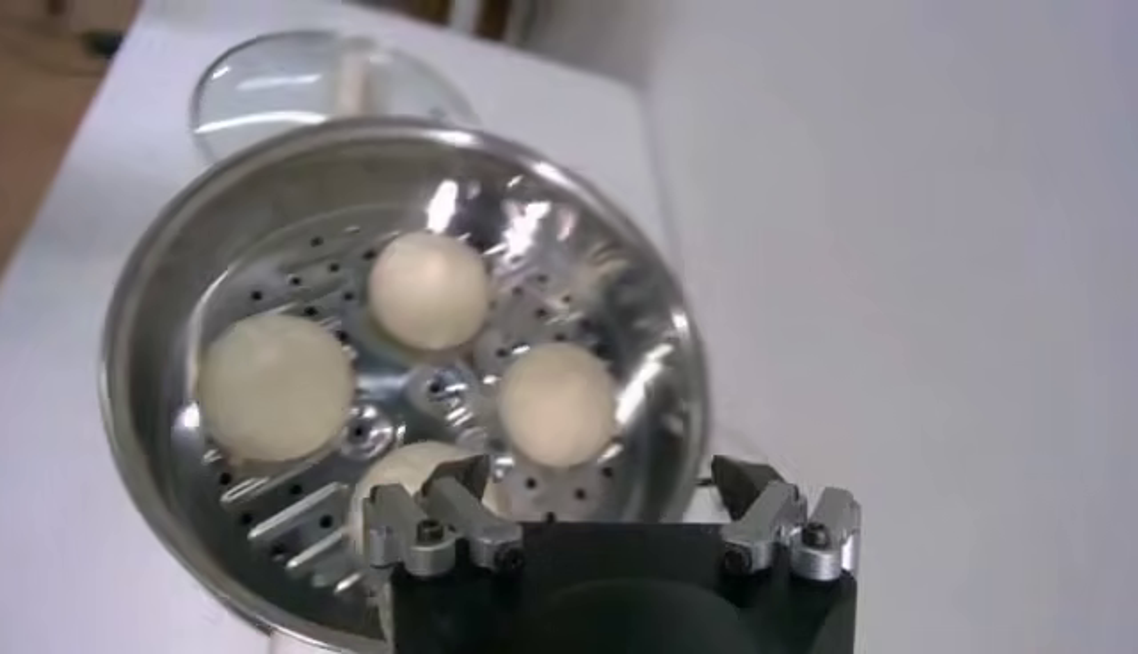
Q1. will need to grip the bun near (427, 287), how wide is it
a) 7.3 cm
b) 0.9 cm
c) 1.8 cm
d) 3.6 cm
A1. a)

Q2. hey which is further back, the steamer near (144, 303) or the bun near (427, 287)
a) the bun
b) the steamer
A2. a)

